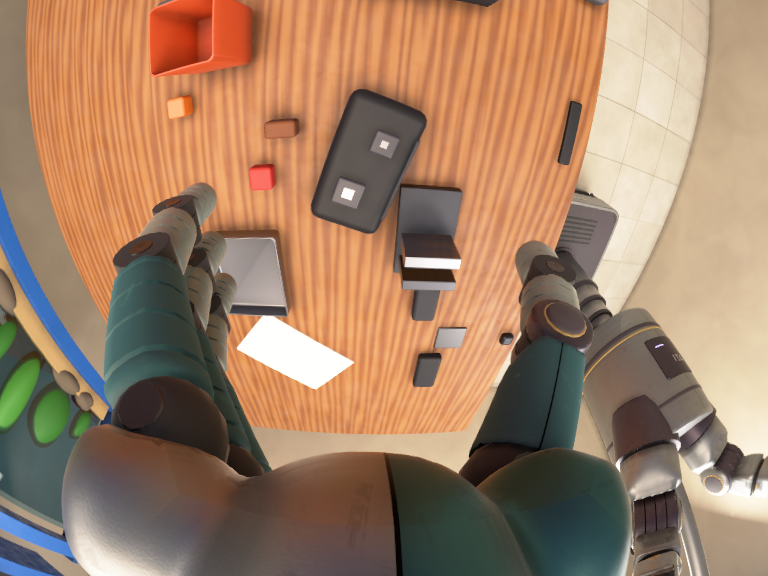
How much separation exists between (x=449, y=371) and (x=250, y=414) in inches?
28.14

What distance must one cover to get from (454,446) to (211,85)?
2201mm

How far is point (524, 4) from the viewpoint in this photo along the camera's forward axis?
285mm

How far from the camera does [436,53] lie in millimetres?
350

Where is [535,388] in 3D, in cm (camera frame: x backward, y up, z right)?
(-9.5, -3.6, 5.4)

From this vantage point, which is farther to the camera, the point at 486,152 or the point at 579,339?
the point at 486,152

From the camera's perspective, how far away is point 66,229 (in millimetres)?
467

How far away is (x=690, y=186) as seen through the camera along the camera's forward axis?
1.080 meters

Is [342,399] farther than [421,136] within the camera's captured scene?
Yes

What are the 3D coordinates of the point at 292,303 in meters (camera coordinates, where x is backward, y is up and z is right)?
(-0.636, -0.034, -0.198)

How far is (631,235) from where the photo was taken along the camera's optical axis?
4.634 feet

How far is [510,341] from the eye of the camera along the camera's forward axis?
2.316 ft

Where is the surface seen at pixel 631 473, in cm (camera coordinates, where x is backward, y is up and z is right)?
(-43.9, -42.9, 57.2)

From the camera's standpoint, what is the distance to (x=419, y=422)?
0.991 m

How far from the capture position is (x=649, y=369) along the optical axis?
22.18 inches

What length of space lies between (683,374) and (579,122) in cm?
69.7

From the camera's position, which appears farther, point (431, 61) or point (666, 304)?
point (666, 304)

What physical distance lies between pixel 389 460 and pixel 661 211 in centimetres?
220.7

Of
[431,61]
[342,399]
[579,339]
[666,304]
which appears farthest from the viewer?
[666,304]

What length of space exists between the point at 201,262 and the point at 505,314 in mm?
659

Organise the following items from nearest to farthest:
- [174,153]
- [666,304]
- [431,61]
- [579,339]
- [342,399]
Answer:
[579,339]
[431,61]
[174,153]
[342,399]
[666,304]

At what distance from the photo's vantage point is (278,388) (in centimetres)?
84.1

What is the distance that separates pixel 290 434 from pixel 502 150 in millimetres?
2062
